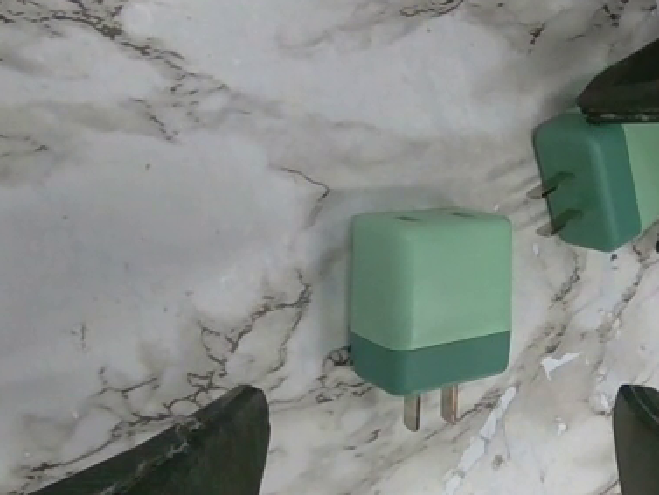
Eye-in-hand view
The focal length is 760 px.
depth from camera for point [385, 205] 215 mm
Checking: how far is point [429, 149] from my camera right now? 218 mm
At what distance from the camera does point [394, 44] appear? 207 mm
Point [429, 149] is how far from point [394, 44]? 30 mm
